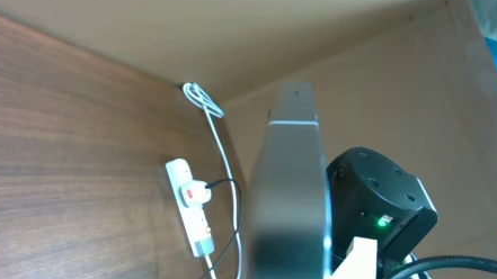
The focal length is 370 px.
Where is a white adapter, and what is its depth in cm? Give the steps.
Location: (193, 195)
Edge pixels: (181, 159), (210, 252)
Size in pixels = √((210 - 181)² + (252 - 159)²) = 97 px
Real size ≈ 20.3 cm
Depth = focal length × real size / size in pixels = 370 × 20.3 / 97 = 77.4 cm
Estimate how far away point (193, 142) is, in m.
0.888
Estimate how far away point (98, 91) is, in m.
0.622
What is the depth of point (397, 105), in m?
1.031
